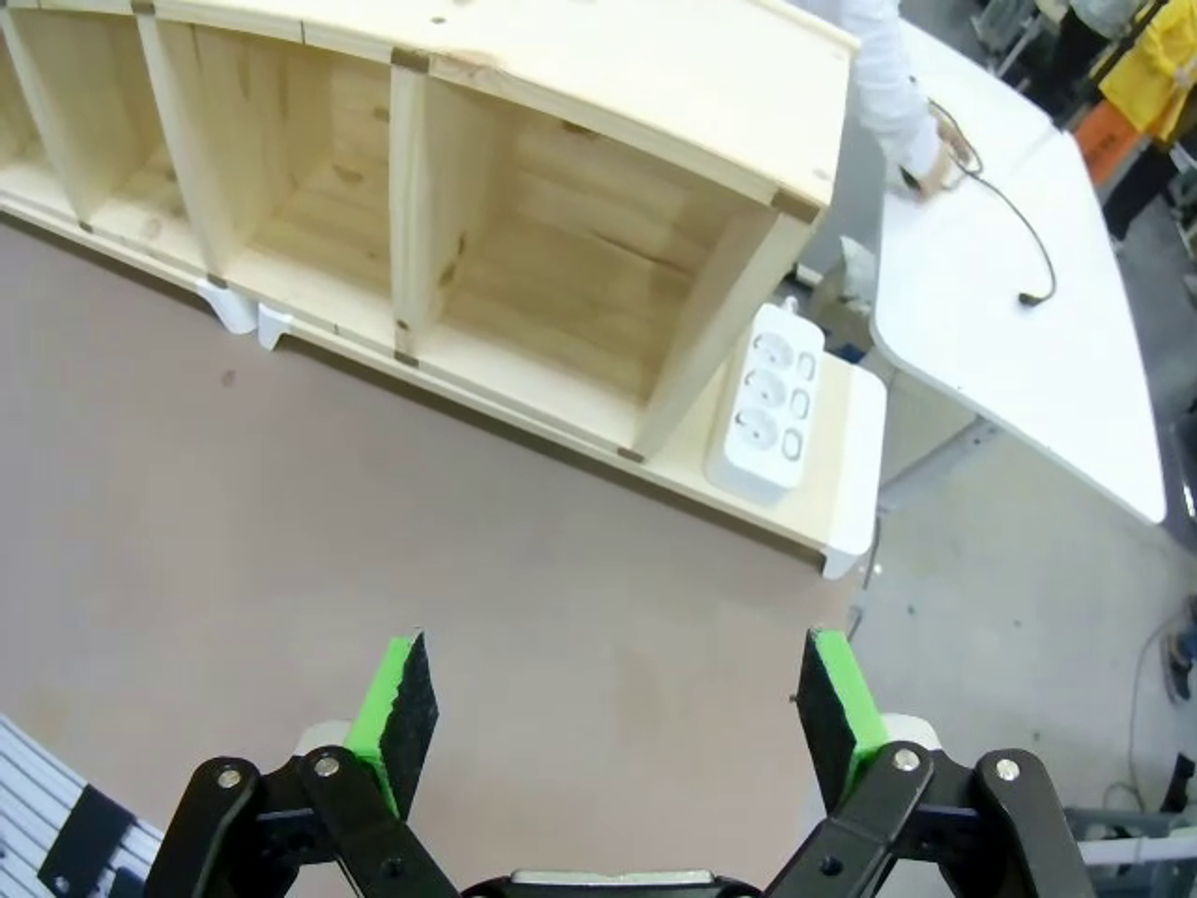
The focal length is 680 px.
| the strip_width | 7.8 cm |
| spatial distance the strip at (765, 403) to the side table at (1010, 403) | 46.4 cm |
| the strip range from camera | 53.8 cm |
